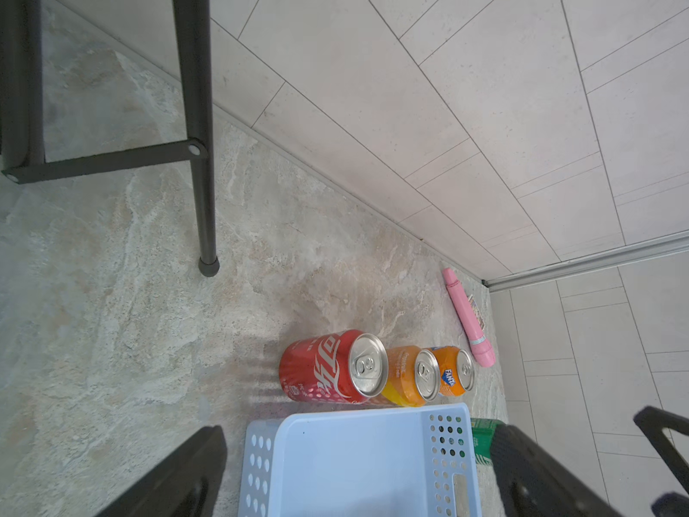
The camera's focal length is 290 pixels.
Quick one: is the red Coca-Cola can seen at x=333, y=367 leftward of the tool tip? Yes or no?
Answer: yes
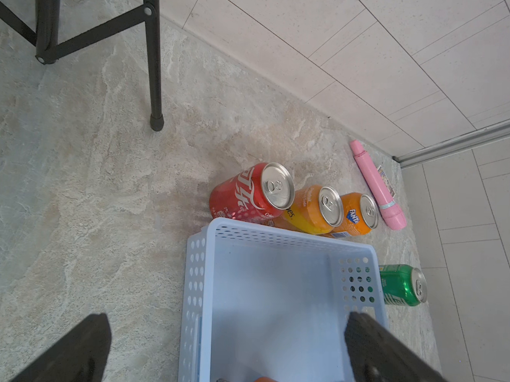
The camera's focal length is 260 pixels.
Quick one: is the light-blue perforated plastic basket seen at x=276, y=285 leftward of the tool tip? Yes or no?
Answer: no
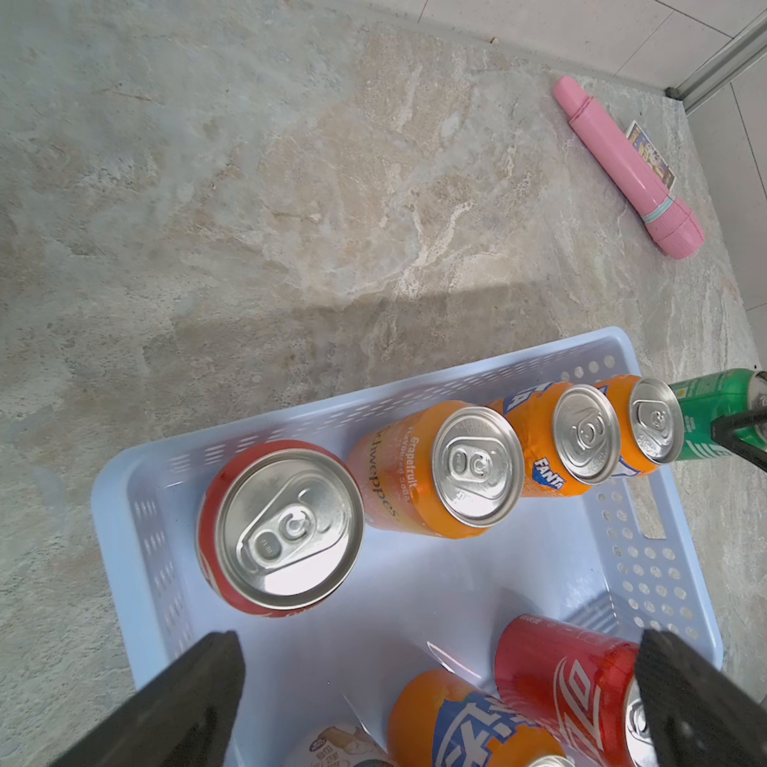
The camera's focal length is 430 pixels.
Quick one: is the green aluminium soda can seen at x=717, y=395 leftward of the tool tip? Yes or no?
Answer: no
